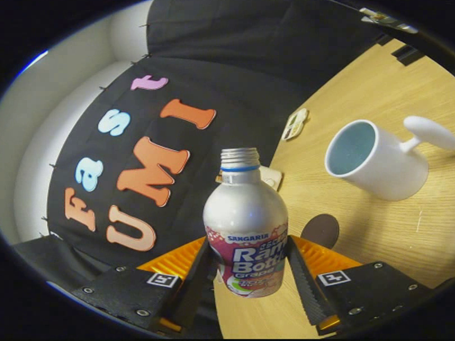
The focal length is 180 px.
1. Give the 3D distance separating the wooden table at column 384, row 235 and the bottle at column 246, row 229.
Around 6.0 in
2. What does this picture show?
A gripper with orange and black fingers is at a bottle, with a white mug on a table and colourful letters on a black cloth nearby.
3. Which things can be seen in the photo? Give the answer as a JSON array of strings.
["bottle", "mug", "table", "letters", "black cloth", "gripper fingers"]
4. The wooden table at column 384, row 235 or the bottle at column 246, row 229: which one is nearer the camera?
The bottle
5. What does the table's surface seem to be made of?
Light-coloured wood
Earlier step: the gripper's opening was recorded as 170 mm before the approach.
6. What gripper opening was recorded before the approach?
The recorded gripper opening was 170 mm.
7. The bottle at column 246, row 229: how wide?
Around 2.1 in
